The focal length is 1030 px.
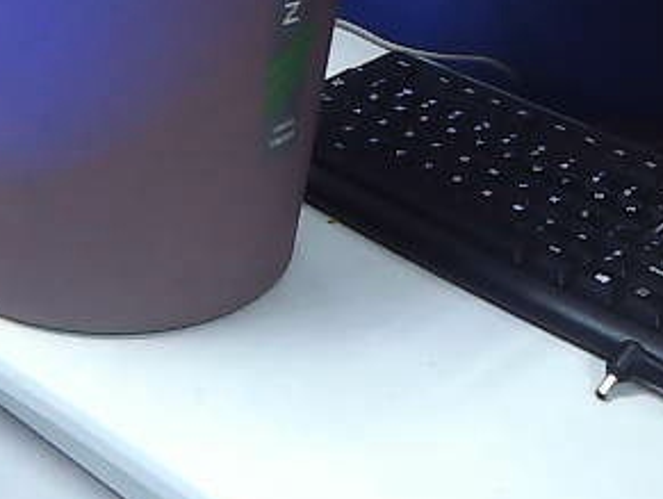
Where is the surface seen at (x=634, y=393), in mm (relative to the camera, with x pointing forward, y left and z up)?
(433, -129, -61)

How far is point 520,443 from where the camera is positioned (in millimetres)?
397

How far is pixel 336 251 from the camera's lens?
20.07 inches

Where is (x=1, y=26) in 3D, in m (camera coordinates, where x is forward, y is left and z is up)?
(0.355, 0.109, 0.074)

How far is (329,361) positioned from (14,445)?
135 millimetres

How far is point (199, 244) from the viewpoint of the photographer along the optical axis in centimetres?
41.7

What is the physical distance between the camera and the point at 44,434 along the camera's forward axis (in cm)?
41.5

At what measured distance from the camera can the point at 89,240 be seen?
401 millimetres

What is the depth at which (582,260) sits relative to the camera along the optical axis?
18.94 inches

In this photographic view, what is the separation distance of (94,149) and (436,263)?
0.607ft

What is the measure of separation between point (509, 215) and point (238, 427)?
0.191m

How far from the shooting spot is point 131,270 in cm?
41.1

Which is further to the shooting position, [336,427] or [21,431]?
[21,431]

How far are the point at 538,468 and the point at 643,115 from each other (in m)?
0.369

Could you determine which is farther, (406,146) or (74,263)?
(406,146)

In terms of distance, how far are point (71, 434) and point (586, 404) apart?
206 millimetres

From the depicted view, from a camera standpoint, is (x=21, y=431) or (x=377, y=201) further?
(x=377, y=201)

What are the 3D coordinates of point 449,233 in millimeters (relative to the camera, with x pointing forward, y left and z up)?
(503, -58, 8)

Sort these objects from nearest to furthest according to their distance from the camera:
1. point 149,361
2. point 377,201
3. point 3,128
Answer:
point 3,128 → point 149,361 → point 377,201

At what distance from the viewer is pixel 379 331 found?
1.491 ft

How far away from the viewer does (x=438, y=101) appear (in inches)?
23.80

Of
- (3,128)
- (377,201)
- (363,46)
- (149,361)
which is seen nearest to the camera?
(3,128)

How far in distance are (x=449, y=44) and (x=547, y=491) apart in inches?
18.42
